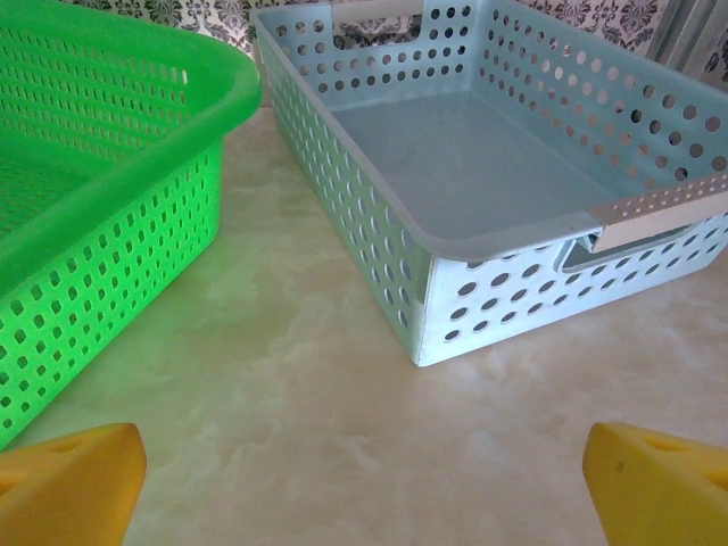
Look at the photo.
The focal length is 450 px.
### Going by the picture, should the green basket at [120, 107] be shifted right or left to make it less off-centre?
Right

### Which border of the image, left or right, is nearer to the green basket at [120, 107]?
Left

